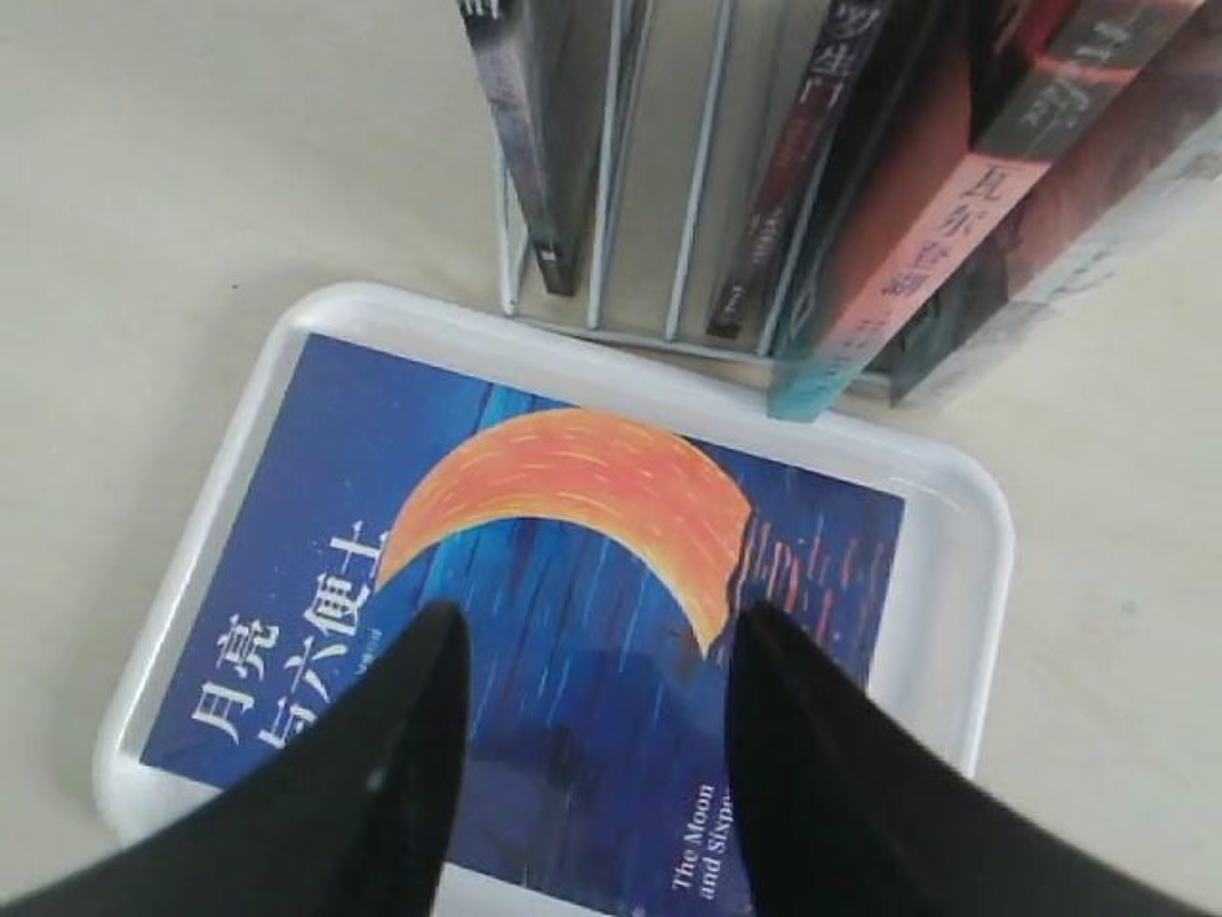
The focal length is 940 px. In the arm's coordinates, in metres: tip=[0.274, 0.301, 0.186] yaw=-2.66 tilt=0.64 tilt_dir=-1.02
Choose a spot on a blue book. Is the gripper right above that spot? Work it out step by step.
Blue book: at (600, 543)
Going straight down, the gripper lands at: (621, 680)
Error right in the picture ≈ -0.007 m
Error up in the picture ≈ 0.043 m
Picture right, in the arm's axes = (cos(yaw), sin(yaw)) = (cos(-2.66), sin(-2.66)) = (-0.886, -0.463)
Picture up, in the arm's axes = (-sin(yaw), cos(yaw)) = (0.463, -0.886)
Move = error right × picture right + error up × picture up = -0.007 × (-0.886, -0.463) + 0.043 × (0.463, -0.886) = (0.026, -0.035) m
Goal = tip + move = (0.274, 0.301) + (0.026, -0.035) = (0.300, 0.266) m
Distance to move = √(0.026² + (-0.035)²) = 0.044 m
Lined up (within 0.02 m)? 0.044 ≥ 0.02, so no
